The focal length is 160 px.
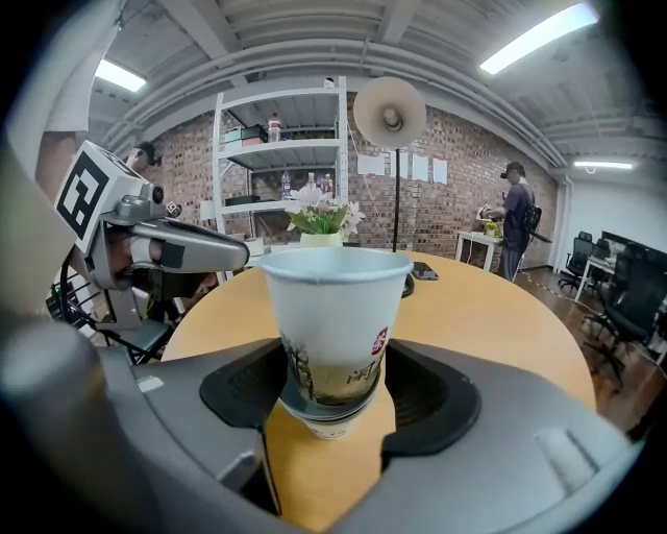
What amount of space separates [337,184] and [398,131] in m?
1.291

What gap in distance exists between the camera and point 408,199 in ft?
5.279

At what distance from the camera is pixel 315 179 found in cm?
149.7

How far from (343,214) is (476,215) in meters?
2.178

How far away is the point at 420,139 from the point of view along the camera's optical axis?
138.5 centimetres

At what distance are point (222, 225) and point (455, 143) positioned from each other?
2665mm

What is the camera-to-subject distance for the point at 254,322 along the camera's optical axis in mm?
271

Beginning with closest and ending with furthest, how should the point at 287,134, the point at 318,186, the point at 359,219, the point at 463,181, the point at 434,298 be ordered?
the point at 434,298
the point at 359,219
the point at 318,186
the point at 287,134
the point at 463,181

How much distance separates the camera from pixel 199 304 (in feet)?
1.037

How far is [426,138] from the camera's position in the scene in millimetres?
1378

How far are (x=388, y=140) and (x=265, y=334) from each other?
1.555 ft

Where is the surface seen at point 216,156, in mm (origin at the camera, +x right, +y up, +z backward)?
(-868, 763, -830)

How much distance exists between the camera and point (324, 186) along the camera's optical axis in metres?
1.121

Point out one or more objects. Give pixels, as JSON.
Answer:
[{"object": "cup", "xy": [334, 313]}]

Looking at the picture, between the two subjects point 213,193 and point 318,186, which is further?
point 213,193

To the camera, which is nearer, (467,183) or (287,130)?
(287,130)

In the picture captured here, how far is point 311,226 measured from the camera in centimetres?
39.2

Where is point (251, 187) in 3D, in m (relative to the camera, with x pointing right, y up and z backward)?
(-0.901, 0.802, -1.444)
